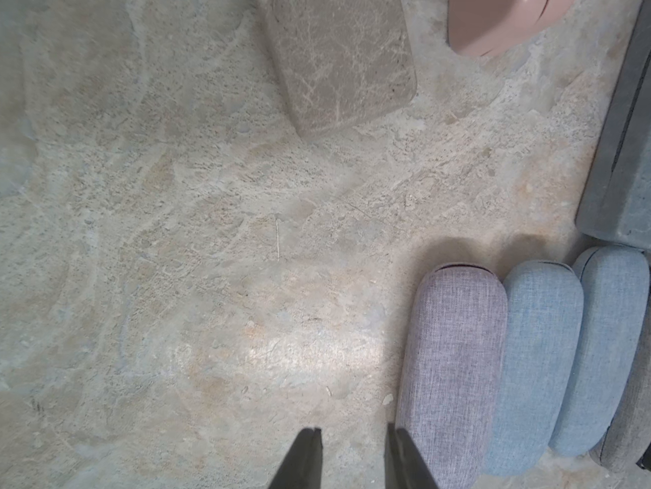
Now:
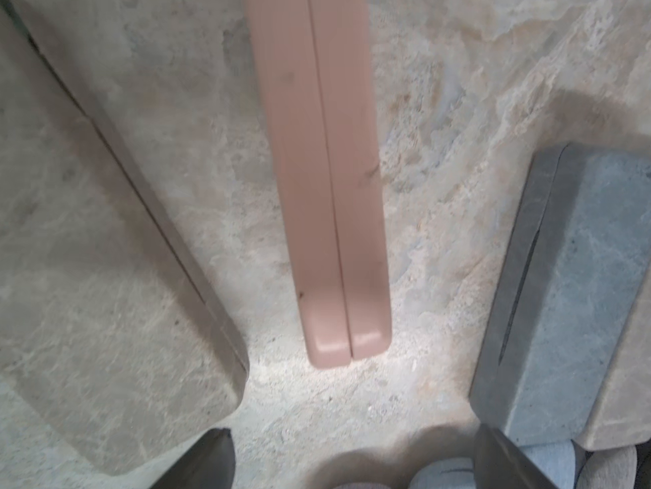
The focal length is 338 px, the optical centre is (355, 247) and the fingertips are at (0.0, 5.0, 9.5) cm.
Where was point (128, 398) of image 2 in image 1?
[340, 50]
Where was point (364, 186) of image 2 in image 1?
out of view
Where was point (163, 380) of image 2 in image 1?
[369, 43]
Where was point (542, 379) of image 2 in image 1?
out of view
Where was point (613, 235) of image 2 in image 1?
out of view
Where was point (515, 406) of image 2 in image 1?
[632, 195]
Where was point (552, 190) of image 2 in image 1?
out of view
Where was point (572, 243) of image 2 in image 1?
out of view
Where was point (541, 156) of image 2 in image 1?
out of view
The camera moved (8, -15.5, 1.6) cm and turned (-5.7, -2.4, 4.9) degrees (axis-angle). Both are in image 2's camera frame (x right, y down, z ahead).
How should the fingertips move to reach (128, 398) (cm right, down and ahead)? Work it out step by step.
Same point in image 1: (340, 50)
Lens distortion: small
Corrected for the turn = (340, 50) rotated by (5.7, 2.4, -4.9) degrees = (334, 4)
Parallax in y = 4 − 398 = -394 px
Pixels from centre = 4 − 247 = -243 px
Depth = (focal length × move down − pixels from centre × move ahead) / parallax = (338 × (-15.5) − (-243) × 1.6) / (-394) = (-5239 − (-388.8)) / (-394) = -4850.2 / (-394) = 12.3 cm
Right of the camera ≈ -8.3 cm
Down from the camera ≈ 5.1 cm
From the fingertips = (right, down, depth) − fingertips = (-8.3, 5.1, 12.3) − (0.0, 5.0, 9.5) = (-8.3, 0.1, 2.8) cm
Between the fingers? no
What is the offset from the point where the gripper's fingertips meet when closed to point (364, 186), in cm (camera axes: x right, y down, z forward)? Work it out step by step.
Same point in image 1: out of view, so can't triangulate
Estimated depth ≈ 9.5 cm
Right of the camera = (x − centre x) × depth / focal length = (364 − 355) × 9.5 / 338 = 0.3 cm
Down from the camera = (y − centre y) × depth / focal length = (186 − 247) × 9.5 / 338 = -1.7 cm
From the fingertips = (right, down, depth) − fingertips = (0.3, -1.7, 9.5) − (0.0, 5.0, 9.5) = (0.3, -6.7, 0.0) cm
Between the fingers? no
